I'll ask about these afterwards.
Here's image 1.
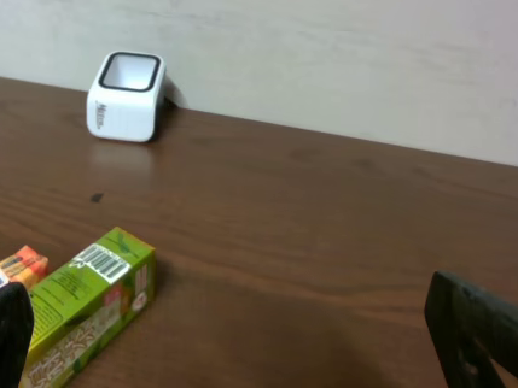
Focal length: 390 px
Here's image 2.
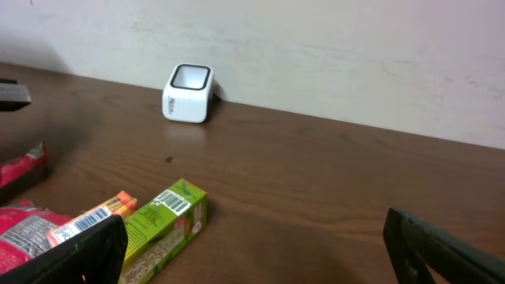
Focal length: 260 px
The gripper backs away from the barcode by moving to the right.
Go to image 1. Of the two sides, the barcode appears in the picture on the left.
